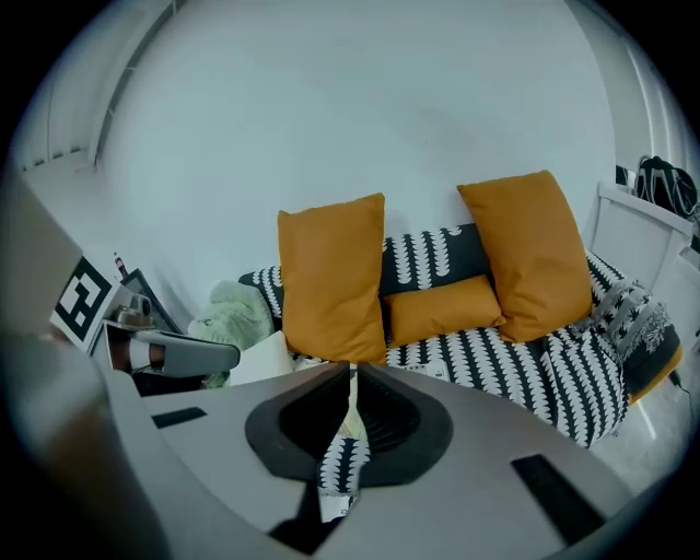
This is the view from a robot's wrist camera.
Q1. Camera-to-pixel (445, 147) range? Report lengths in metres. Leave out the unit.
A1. 0.40

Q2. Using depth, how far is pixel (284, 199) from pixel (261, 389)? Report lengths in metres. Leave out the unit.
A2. 0.66

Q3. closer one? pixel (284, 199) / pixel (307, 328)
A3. pixel (307, 328)

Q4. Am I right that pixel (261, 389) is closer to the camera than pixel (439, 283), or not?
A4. yes

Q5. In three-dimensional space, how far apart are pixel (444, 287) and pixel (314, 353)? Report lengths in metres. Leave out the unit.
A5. 0.47

